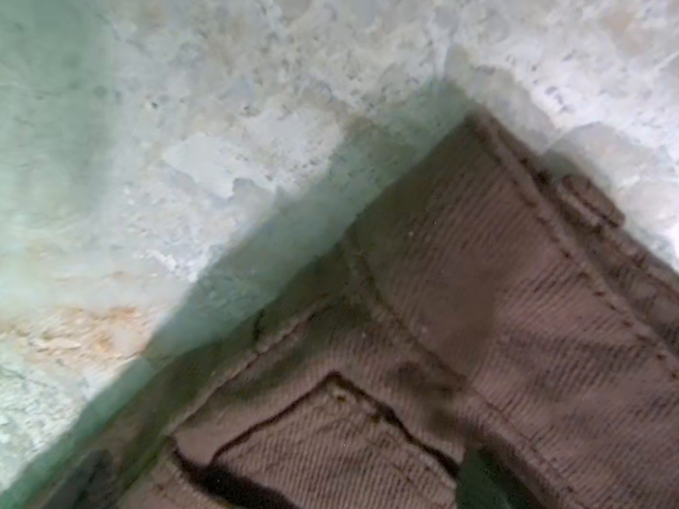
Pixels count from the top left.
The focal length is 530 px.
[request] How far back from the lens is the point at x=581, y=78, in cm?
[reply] 9.5 cm
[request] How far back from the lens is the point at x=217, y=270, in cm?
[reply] 12.5 cm
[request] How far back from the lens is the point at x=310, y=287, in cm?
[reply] 11.7 cm
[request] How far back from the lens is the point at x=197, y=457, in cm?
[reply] 13.4 cm
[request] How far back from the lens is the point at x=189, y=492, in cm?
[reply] 13.7 cm
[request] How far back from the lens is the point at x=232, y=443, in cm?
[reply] 13.2 cm
